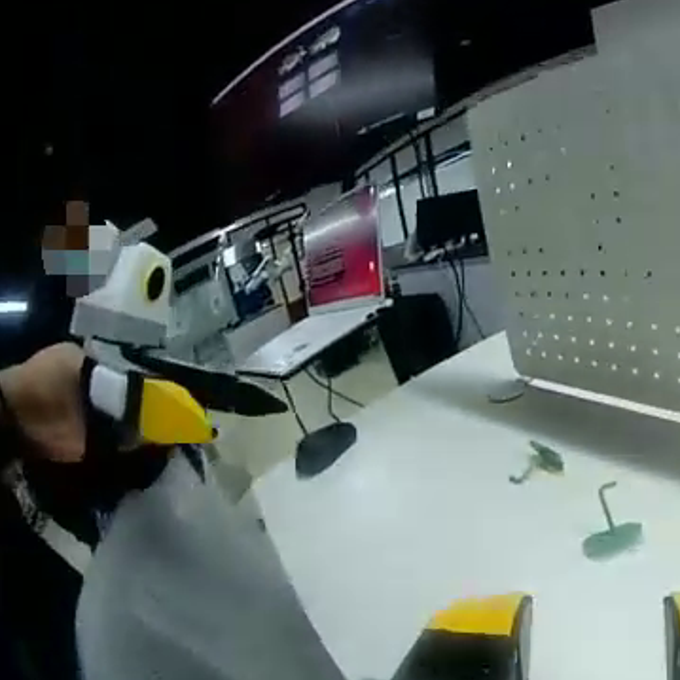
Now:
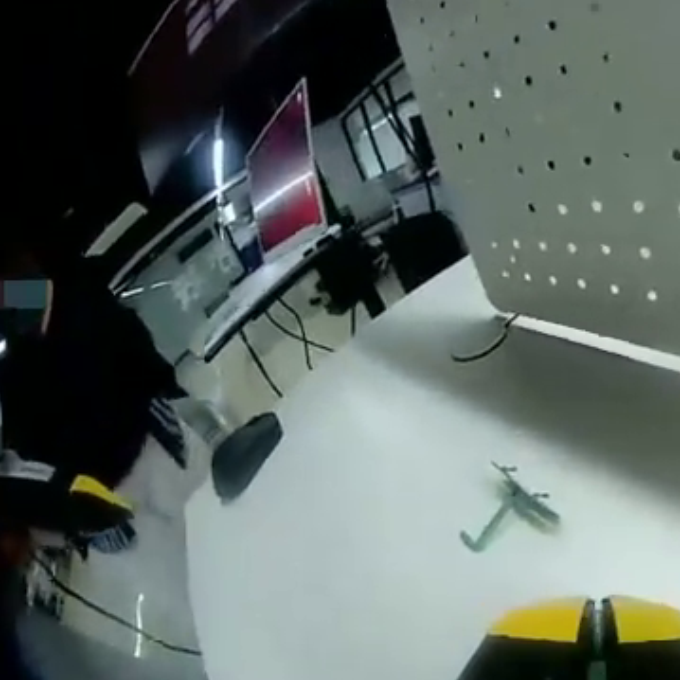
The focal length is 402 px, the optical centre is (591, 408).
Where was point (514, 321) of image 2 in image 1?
[531, 382]
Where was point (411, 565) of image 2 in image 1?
[478, 495]
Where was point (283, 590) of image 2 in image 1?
[375, 518]
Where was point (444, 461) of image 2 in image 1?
[493, 450]
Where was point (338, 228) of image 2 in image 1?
[392, 301]
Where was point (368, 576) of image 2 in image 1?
[448, 503]
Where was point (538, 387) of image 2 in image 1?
[548, 417]
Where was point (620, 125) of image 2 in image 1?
[603, 280]
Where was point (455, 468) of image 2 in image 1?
[501, 453]
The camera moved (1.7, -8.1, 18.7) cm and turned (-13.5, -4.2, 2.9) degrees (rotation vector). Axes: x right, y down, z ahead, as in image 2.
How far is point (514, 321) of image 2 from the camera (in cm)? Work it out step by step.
In image 1: (531, 382)
Lens distortion: small
With the camera's turn undone = (531, 382) rotated by (13.5, 4.2, -2.9) degrees = (555, 287)
Shift in x = 555 - 514 = 41 px
Pixels from centre = 555 - 591 = -36 px
Depth = (focal length * move right - pixels from centre * move ahead) / shift = (402 * 1.7 - (-36) * 18.7) / 41 = (683.4 - (-673.2)) / 41 = 1356.6 / 41 = 33.1 cm
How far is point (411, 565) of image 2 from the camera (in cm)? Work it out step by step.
In image 1: (478, 495)
Lens distortion: too large to triangulate
Depth by eye ≈ 17.9 cm
